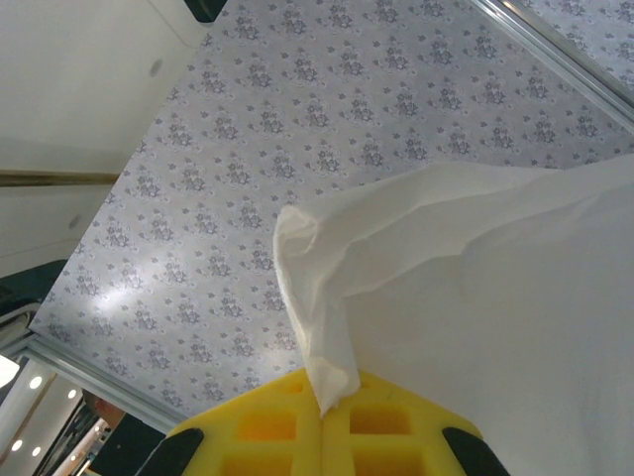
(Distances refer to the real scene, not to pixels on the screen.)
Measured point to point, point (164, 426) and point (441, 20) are 96.6 cm apart.
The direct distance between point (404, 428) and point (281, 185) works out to 69.8 cm.
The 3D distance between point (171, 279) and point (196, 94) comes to 35.7 cm.
